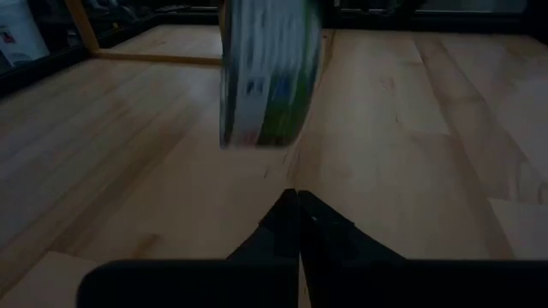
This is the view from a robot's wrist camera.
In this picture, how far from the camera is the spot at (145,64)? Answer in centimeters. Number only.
41.9
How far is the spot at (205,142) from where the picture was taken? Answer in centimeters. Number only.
25.4
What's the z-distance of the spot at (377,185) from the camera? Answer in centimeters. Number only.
20.5
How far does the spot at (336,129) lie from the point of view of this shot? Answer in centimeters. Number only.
26.5
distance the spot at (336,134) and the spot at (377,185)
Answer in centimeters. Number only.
6.9
